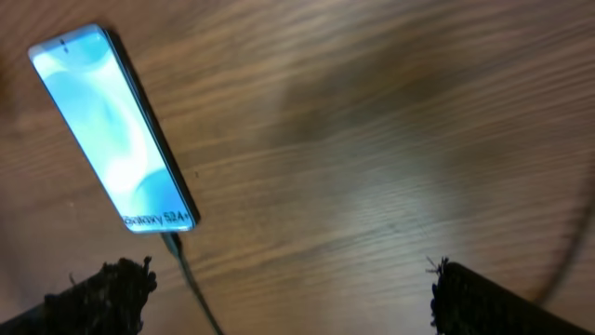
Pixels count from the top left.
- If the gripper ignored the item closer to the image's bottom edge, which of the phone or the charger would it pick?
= the phone
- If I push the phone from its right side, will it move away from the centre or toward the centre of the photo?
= away from the centre
